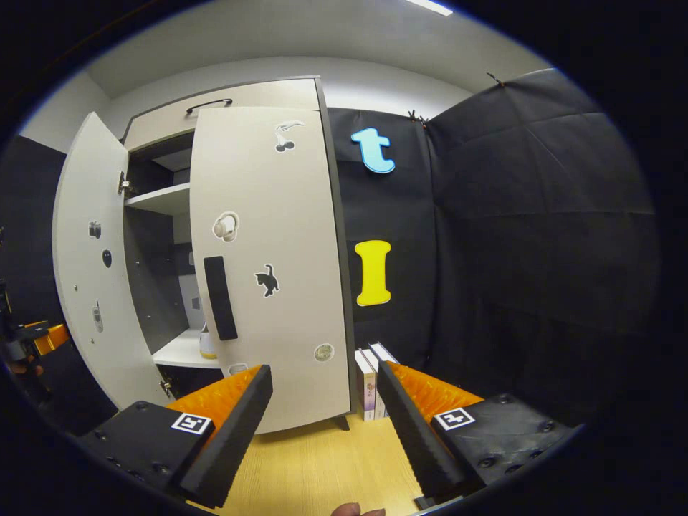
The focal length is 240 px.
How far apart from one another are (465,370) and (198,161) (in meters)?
1.26

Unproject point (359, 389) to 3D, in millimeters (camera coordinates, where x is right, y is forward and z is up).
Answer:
(59, 597, -455)

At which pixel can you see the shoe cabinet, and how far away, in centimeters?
(231, 136), 32.0 centimeters

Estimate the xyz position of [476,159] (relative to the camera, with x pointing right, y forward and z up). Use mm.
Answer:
(574, 766, 469)

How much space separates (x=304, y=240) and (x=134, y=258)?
0.43 metres

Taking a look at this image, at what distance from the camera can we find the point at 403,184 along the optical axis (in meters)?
1.01

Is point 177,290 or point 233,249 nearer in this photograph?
point 233,249

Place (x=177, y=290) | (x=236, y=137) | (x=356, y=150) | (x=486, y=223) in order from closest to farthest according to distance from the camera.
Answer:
(x=236, y=137), (x=177, y=290), (x=486, y=223), (x=356, y=150)

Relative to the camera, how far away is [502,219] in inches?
27.40

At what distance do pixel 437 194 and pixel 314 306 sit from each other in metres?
0.93

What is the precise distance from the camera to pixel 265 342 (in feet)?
1.22

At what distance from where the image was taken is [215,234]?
32.4cm

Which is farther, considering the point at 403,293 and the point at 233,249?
the point at 403,293

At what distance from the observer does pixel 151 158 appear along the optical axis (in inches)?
15.21

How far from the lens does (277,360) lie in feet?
1.26

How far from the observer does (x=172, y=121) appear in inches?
12.69

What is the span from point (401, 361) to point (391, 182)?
38.45 inches

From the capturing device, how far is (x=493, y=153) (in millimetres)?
674
